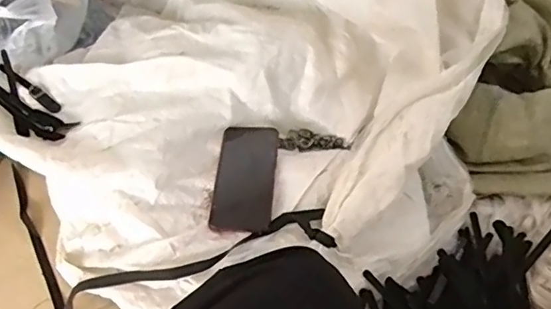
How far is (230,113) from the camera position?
76.3 cm

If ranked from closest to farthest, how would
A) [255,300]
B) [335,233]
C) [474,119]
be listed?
1. [255,300]
2. [335,233]
3. [474,119]

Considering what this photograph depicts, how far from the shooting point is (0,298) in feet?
2.605

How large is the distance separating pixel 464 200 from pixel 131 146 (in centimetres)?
44.6

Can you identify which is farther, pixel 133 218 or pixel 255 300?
pixel 133 218

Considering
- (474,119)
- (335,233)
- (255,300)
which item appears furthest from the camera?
(474,119)

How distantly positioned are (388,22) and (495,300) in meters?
0.370

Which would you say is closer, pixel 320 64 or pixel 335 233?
pixel 335 233

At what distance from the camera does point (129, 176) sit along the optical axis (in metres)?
0.673

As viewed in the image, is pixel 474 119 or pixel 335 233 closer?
pixel 335 233

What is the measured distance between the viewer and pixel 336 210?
632 millimetres

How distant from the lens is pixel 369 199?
0.628 meters

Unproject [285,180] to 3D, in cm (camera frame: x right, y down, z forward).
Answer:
(1.3, 3.3, 68.2)

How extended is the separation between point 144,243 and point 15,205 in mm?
364

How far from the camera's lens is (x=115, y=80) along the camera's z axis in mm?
772

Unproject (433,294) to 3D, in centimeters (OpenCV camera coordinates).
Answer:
(19.7, 17.6, 65.5)

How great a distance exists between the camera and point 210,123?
0.729 metres

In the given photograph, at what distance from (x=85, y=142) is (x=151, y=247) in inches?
7.87

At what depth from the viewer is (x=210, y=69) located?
75.1 centimetres

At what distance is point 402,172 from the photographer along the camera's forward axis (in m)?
0.626

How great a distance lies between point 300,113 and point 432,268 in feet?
0.924

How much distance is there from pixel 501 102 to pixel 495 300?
0.815 feet

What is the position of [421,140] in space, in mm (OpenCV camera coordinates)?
(175, -17, 627)
